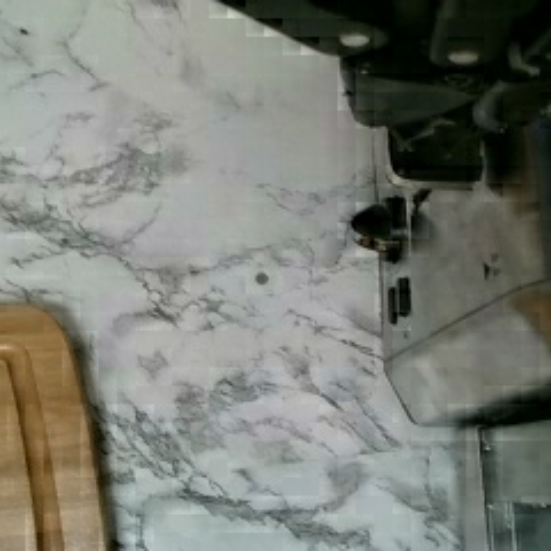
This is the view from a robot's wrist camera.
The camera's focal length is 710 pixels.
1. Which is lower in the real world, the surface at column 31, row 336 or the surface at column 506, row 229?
The surface at column 31, row 336
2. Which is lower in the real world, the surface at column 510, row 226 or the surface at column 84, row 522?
The surface at column 84, row 522
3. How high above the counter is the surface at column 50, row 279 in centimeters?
0.0 centimeters
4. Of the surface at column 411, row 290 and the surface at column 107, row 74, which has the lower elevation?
The surface at column 107, row 74
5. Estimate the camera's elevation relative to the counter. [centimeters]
33.0 centimeters
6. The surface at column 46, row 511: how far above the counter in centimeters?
1.8 centimeters
